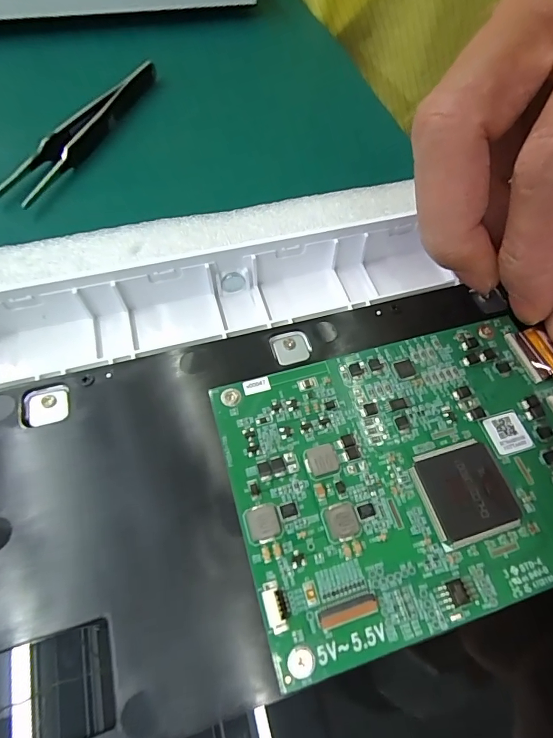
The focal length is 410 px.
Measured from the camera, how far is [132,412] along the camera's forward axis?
0.112 m

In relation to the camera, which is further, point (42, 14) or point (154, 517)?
point (42, 14)

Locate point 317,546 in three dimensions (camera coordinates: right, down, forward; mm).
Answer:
(10, 41, 92)

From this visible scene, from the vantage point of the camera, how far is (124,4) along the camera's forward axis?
254mm

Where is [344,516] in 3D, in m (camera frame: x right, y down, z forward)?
(0.016, 0.035, 0.095)

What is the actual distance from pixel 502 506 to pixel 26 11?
13.43 inches

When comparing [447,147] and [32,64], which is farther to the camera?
[32,64]

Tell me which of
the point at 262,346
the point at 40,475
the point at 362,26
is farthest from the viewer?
the point at 362,26

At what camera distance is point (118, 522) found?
3.94 inches

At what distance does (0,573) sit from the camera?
0.093 meters

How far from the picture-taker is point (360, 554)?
0.299 feet

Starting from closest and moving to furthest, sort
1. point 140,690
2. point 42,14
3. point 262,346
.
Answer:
point 140,690 → point 262,346 → point 42,14

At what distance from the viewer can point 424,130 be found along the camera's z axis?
0.100 m

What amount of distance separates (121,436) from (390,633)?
7.9cm

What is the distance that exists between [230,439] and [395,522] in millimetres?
45

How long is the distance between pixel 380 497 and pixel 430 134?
89 mm

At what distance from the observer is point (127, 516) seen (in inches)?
3.98

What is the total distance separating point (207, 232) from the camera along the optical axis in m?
0.161

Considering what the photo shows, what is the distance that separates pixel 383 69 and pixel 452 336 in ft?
0.996

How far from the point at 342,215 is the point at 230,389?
0.095 meters

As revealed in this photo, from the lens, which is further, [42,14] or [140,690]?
[42,14]

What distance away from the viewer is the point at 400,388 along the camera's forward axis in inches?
4.42

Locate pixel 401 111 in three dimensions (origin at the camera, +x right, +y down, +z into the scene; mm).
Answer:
(103, -209, 336)
